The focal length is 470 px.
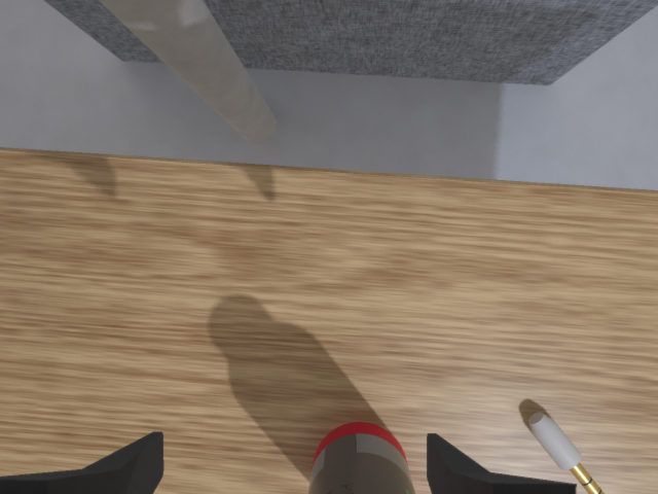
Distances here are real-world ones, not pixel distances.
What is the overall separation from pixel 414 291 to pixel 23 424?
22.5cm

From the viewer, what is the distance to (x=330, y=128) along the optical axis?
112.9 centimetres

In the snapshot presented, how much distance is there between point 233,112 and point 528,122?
2.290 ft

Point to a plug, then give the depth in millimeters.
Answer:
(561,450), 233 millimeters

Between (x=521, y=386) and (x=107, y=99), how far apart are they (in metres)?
1.192

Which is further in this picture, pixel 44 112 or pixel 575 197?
pixel 44 112

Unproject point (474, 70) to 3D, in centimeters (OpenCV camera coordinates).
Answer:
(32.4, -39.3, 104.4)

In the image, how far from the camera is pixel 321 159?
3.714ft

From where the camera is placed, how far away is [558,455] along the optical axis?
0.766 feet

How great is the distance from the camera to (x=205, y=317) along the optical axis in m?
0.251

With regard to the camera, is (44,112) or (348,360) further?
(44,112)

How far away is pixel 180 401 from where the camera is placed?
9.96 inches

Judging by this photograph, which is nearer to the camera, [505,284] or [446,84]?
[505,284]

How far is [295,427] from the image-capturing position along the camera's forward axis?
0.823 feet

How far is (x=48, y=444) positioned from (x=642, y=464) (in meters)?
0.316

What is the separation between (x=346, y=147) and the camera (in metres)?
1.129

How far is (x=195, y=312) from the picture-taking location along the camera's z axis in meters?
0.252

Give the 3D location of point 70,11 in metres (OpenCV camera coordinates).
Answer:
(-0.491, -0.446, 0.891)
